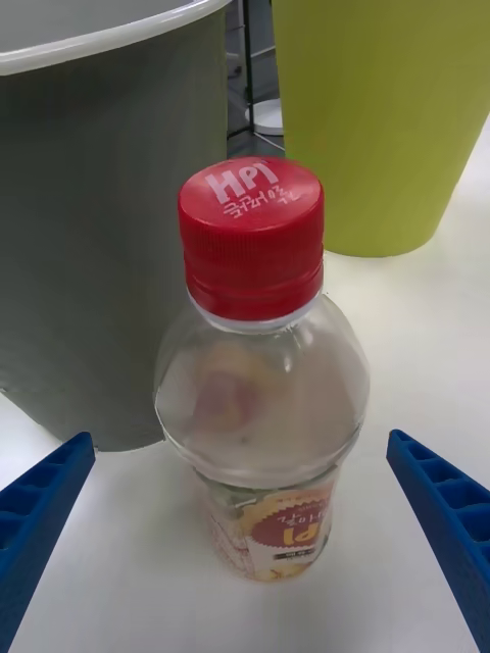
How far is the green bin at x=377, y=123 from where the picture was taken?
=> 29.2 cm
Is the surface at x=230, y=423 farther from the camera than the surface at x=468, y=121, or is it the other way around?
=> The surface at x=468, y=121
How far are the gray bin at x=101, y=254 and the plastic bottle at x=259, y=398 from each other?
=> 9.0 cm
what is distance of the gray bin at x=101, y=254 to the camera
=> 15.0 cm
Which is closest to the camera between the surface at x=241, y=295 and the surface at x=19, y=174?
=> The surface at x=241, y=295
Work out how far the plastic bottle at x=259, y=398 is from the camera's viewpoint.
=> 9.8 cm
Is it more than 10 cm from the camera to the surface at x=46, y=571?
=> Yes
